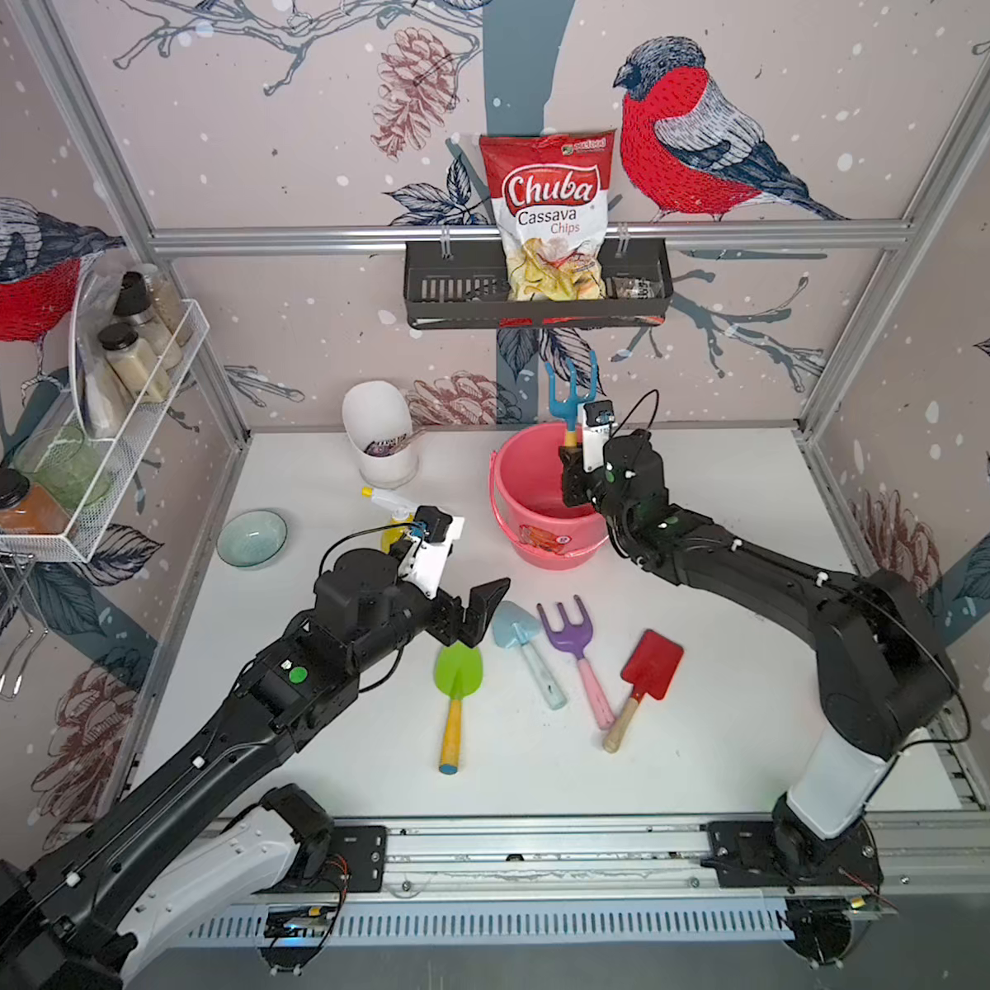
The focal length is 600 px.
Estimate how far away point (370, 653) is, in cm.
57.7
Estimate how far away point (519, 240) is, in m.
0.845
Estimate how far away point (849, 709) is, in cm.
49.2
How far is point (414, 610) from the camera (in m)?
0.618
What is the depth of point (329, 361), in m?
1.167
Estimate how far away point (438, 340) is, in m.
1.145
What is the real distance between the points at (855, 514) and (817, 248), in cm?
49.5
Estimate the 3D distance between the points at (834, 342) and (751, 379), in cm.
15.7
